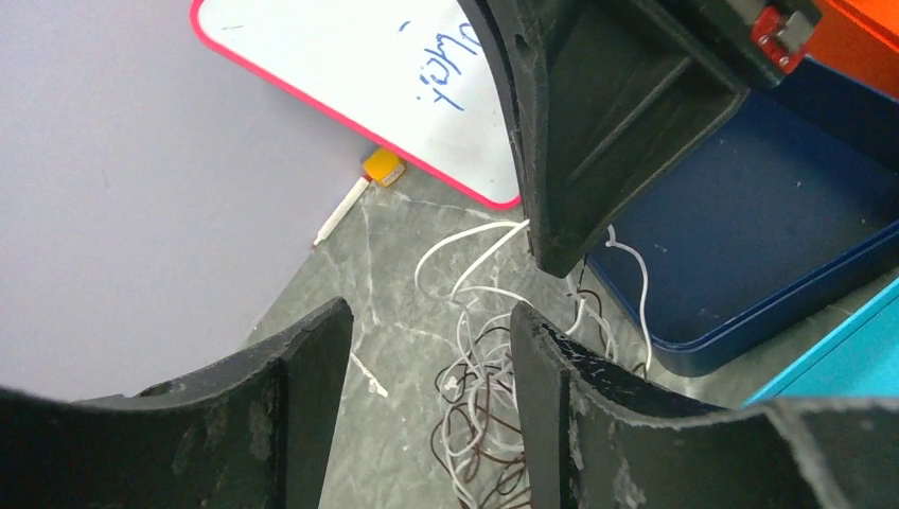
Query: Which way should I jog the tool to line it up with the marker, left or right? Reply in plain English.
Result: Aligning the TCP with the marker requires a shift to the left.
Query: How much approach distance remains between the fingertips and the marker? Measure in metres. A rough figure will do. Reply in plain English.
Result: Along the tool axis, the marker sits beyond the tool tip by 0.31 m.
